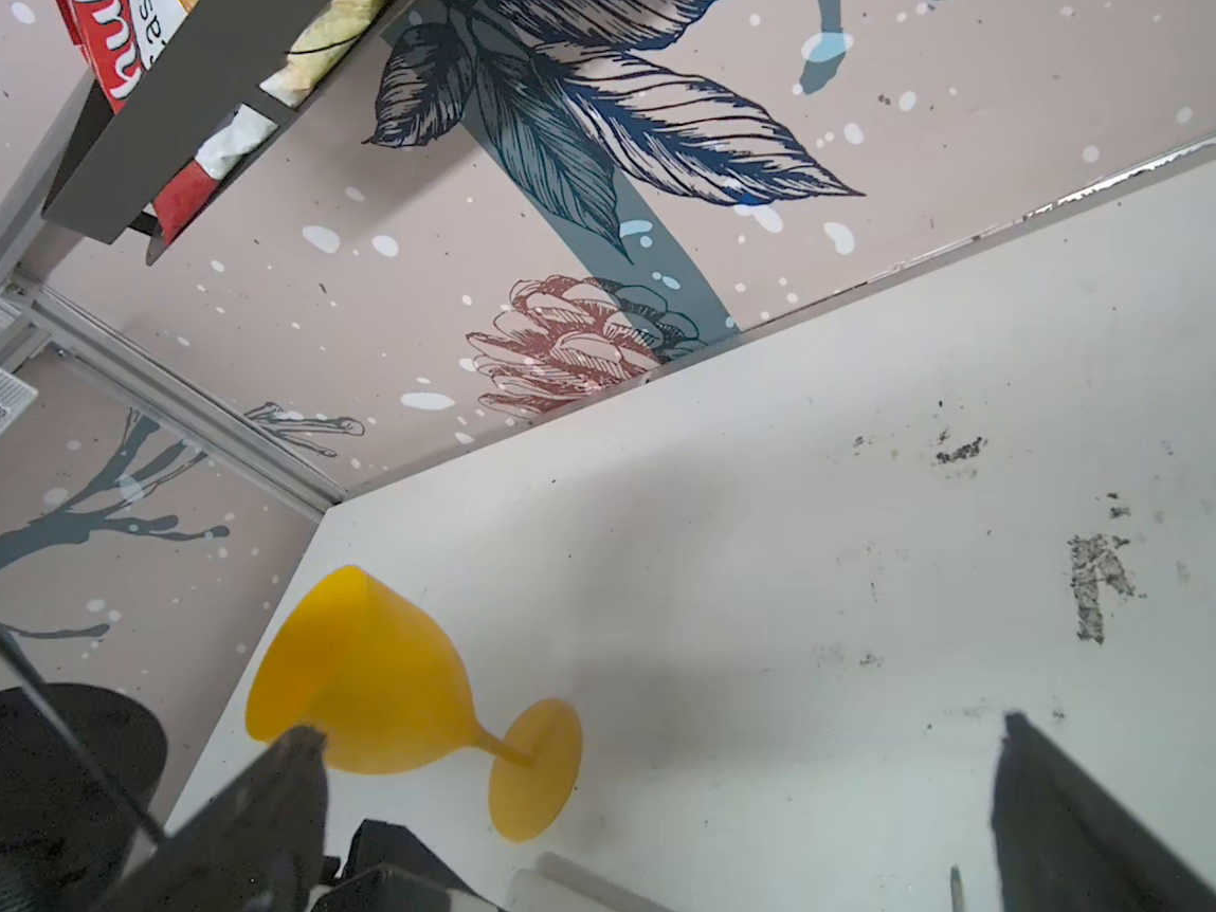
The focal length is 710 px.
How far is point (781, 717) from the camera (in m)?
0.358
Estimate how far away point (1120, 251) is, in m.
0.398
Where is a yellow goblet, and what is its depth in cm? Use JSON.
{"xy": [359, 673], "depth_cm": 33.0}
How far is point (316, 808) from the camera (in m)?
0.091
